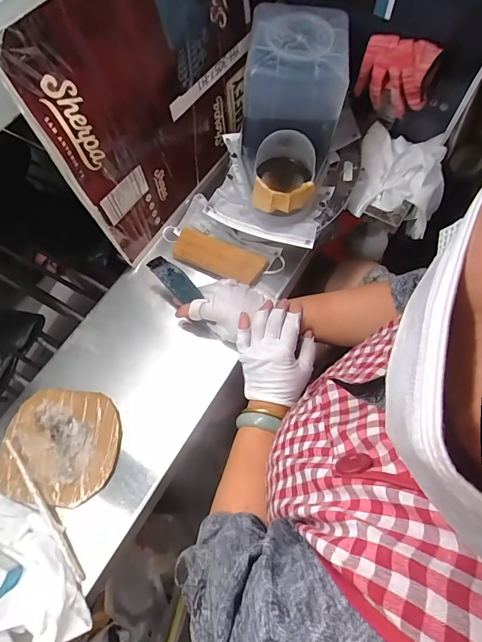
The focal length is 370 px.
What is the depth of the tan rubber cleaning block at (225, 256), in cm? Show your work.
Edge pixels: (175, 241), (262, 274)
Real size ≈ 14.8 cm
Size in the image = √((262 − 175)² + (274 − 241)²) = 93 px
Depth = focal length × real size ÷ size in the image = 370 × 14.8 ÷ 93 = 58.9 cm
